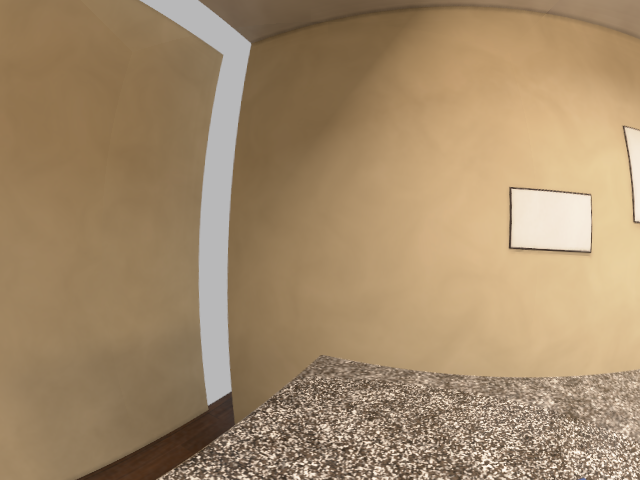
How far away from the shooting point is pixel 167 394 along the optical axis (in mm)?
1612

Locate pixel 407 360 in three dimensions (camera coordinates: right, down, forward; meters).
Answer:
(0.459, 0.631, 1.313)

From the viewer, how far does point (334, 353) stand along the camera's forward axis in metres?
1.476

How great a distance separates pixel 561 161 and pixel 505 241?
53.9 cm

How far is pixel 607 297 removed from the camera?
0.864m

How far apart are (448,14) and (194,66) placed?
1.821 m

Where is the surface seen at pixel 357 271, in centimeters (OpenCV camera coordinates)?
(19.5, 16.4, 142.9)

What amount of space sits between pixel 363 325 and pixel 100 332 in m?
1.521

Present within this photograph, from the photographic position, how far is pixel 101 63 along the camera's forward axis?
1.018 metres

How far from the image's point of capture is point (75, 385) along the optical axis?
0.978 m

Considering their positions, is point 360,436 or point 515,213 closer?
point 360,436

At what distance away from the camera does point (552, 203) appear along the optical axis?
1.012m

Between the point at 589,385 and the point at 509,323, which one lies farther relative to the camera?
the point at 509,323

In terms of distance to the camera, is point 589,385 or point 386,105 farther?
point 386,105

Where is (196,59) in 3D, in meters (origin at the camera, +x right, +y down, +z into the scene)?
(-0.956, -1.397, 1.685)

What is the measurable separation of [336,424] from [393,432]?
13.2 cm

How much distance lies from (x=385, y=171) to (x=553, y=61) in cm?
126.9

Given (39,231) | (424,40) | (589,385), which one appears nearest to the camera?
(589,385)

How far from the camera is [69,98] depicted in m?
0.904

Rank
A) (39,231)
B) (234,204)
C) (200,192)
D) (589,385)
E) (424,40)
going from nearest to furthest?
(589,385)
(39,231)
(424,40)
(234,204)
(200,192)

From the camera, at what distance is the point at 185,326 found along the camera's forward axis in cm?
183.3

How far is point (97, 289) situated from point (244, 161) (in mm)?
1222

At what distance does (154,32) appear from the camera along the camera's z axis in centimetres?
128.0
